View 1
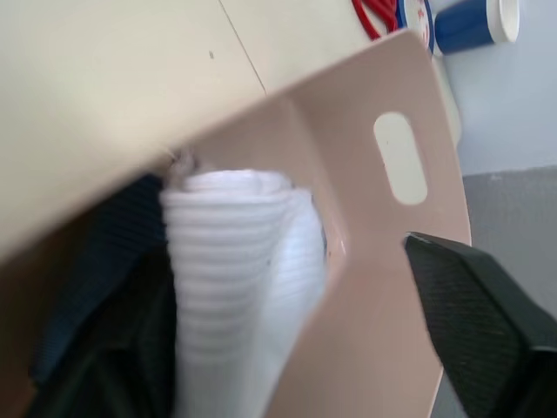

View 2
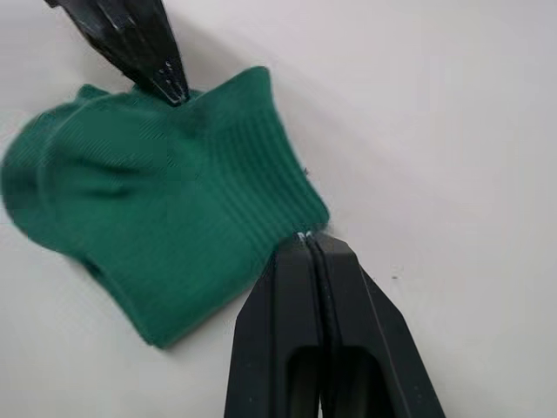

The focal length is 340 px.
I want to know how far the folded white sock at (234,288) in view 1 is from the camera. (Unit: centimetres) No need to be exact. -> About 6 centimetres.
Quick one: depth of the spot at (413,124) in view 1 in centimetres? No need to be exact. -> About 22 centimetres.
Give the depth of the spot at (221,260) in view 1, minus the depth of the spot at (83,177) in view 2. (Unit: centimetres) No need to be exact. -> -6 centimetres.
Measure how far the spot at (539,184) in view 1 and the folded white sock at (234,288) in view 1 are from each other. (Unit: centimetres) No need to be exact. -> About 67 centimetres.
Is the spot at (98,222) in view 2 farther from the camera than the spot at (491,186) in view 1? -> Nope.
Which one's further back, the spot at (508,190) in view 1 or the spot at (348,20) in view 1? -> The spot at (508,190) in view 1.
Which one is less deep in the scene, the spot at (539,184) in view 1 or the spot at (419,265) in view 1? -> The spot at (419,265) in view 1.
